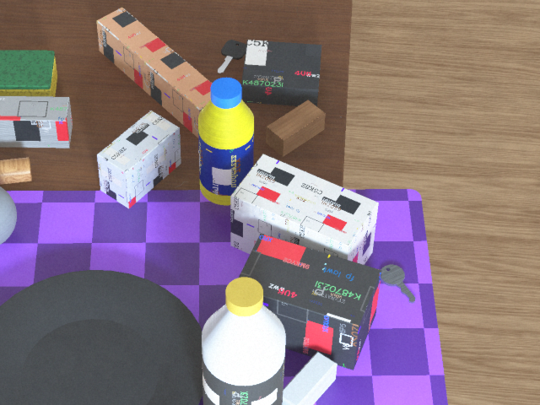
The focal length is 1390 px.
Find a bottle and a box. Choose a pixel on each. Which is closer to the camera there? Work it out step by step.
Bottle: at (243, 349), depth ≈ 112.1 cm
Box: at (281, 72), depth ≈ 152.2 cm
Compare the depths: 112.1 < 152.2
Answer: bottle
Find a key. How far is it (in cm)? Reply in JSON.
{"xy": [396, 280], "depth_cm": 136.6}
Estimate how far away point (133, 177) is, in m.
1.398
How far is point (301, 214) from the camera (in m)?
1.322
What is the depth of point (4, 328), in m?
1.304
